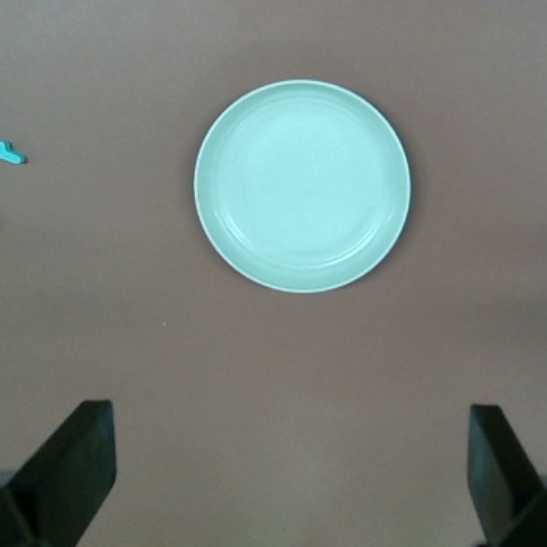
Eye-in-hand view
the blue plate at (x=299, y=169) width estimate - 19.9 centimeters.
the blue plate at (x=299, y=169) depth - 57.0 centimeters.
